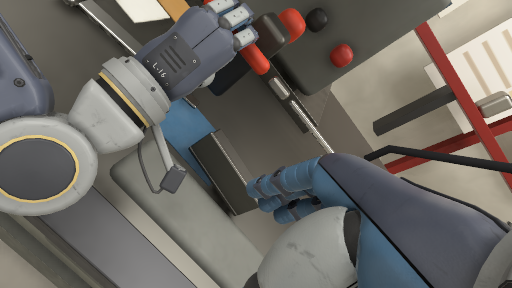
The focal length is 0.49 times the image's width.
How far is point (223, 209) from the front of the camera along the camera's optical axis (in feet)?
1.304

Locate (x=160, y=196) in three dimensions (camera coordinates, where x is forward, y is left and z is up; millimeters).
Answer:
(321, 119, -65)

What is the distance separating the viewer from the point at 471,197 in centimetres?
306.5

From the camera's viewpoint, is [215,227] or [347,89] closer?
[215,227]

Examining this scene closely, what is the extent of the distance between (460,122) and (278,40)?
9.511 ft

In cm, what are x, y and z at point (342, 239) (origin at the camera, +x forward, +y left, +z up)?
(7.2, -2.4, -2.7)

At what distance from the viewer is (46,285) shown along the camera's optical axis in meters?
0.840

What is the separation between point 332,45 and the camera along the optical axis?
616 mm

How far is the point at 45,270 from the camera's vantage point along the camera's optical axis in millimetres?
753

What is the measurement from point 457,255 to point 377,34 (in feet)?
2.069

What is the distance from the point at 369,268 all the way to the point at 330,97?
1.103 meters

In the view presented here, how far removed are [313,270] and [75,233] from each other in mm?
240

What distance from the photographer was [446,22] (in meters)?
2.361

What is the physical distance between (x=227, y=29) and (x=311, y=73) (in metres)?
0.477

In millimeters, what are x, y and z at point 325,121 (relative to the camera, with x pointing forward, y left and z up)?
(918, -248, 80)

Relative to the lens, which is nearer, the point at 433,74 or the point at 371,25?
the point at 371,25

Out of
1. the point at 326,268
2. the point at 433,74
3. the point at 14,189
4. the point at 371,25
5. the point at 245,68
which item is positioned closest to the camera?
the point at 326,268

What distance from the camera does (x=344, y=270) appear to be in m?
0.071

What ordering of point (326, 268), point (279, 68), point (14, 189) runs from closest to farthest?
point (326, 268) → point (14, 189) → point (279, 68)

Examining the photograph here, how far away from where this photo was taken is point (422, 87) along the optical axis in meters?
2.681

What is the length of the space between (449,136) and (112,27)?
3.374 metres

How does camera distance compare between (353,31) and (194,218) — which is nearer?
(194,218)

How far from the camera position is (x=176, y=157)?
37.7cm
